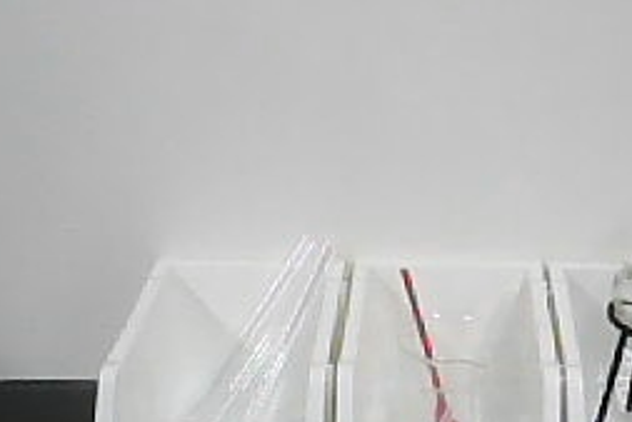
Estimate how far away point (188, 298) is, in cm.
101.0
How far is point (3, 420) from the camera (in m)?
1.007
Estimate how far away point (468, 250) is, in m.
1.008
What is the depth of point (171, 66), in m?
0.938
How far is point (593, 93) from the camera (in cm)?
95.0
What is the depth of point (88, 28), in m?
0.935
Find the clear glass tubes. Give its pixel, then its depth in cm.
(268, 353), 100.3 cm
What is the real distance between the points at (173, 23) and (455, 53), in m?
0.215
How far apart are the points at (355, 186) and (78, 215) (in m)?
0.225
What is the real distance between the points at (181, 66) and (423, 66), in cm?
18.5
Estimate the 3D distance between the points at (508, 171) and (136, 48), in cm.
30.3
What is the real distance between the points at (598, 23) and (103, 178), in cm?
40.6
